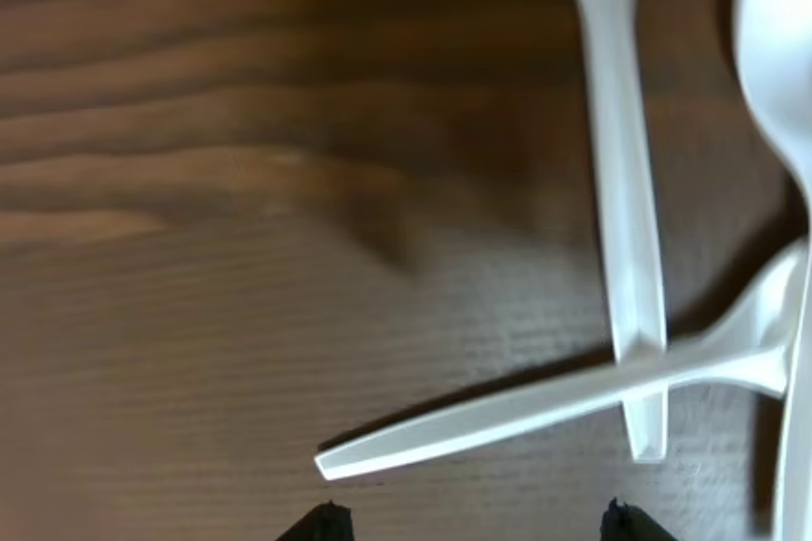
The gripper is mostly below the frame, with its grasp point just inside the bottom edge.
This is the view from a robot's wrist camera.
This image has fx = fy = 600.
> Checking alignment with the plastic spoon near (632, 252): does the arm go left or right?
Right.
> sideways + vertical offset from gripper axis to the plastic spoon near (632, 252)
Right by 0.036 m / up by 0.030 m.
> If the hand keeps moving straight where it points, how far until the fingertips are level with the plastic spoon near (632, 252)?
0.051 m.
